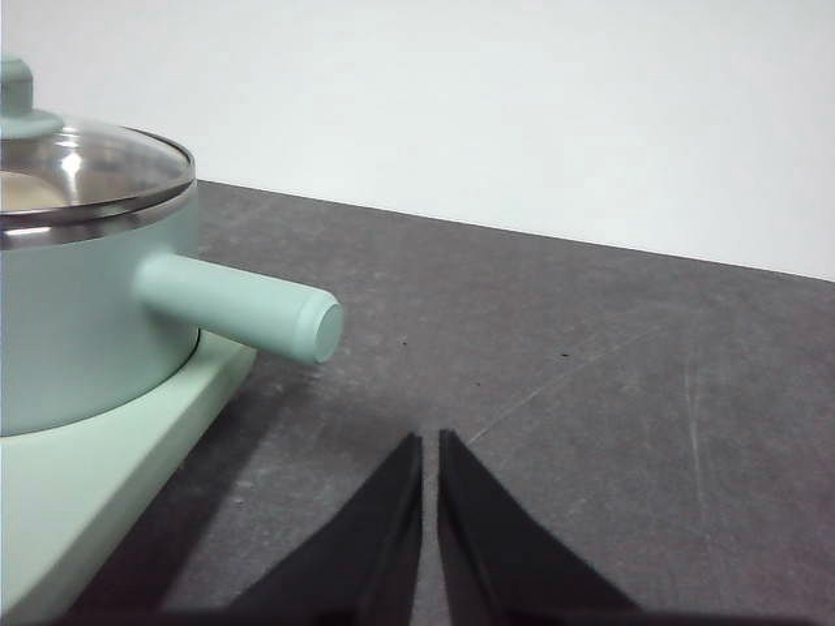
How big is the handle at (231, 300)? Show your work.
True size ≈ 8.5 cm
Endpoints: (140, 272), (339, 334)
Size in the image = √((339 - 140)² + (334 - 272)²) = 208 px
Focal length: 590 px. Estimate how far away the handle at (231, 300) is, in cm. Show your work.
Distance from the camera = focal length · true size / size in the image = 590 · 8.5 / 208 = 24.1 cm
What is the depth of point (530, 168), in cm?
70.3
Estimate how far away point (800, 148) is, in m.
0.653
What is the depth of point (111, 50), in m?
0.696
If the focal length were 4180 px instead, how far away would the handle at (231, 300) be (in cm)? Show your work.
Distance from the camera = focal length · true size / size in the image = 4180 · 8.5 / 208 = 170.8 cm
